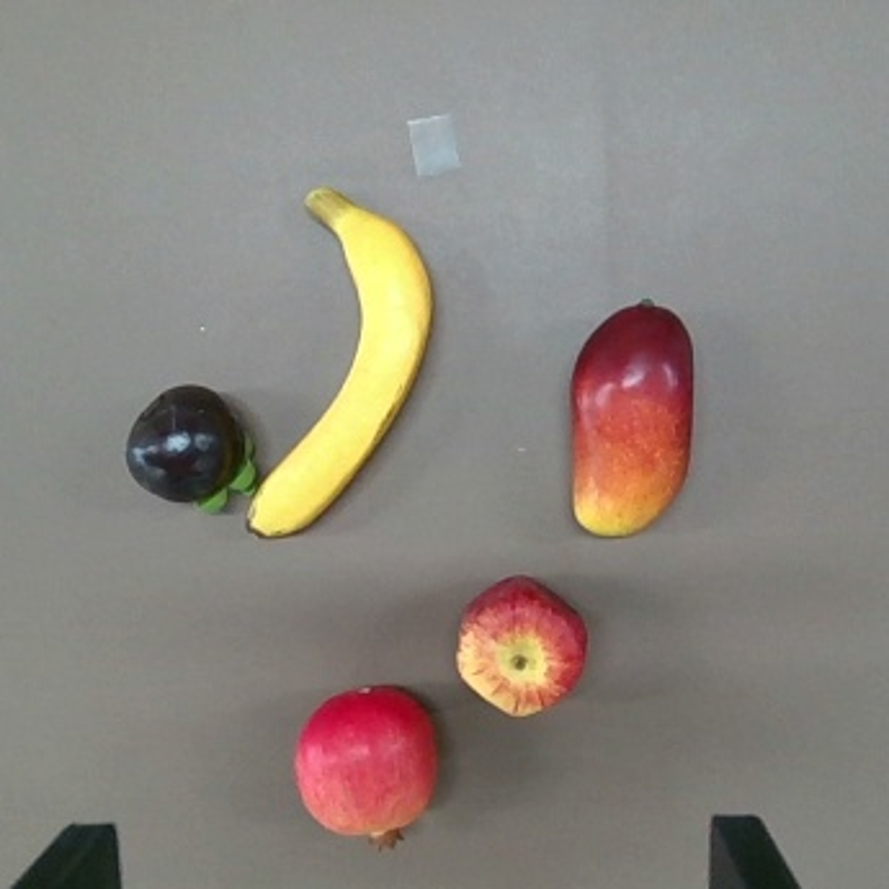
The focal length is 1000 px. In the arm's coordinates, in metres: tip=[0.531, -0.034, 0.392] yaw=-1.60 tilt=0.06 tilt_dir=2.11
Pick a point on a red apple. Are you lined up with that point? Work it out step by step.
Red apple: at (519, 653)
Spot straight below the gripper: (506, 487)
Gap right in the picture ≈ 0.007 m
Gap up in the picture ≈ -0.078 m
Picture right, in the arm's axes = (cos(yaw), sin(yaw)) = (cos(-1.60), sin(-1.60)) = (-0.029, -1.000)
Picture up, in the arm's axes = (-sin(yaw), cos(yaw)) = (1.000, -0.029)
Move = gap right × picture right + gap up × picture up = 0.007 × (-0.029, -1.000) + (-0.078) × (1.000, -0.029) = (-0.078, -0.005) m
New position = tip + move = (0.531, -0.034) + (-0.078, -0.005) = (0.453, -0.039) m
Distance to move = √((-0.078)² + (-0.005)²) = 0.078 m
Lined up (within 0.02 m)? 0.078 ≥ 0.02, so no
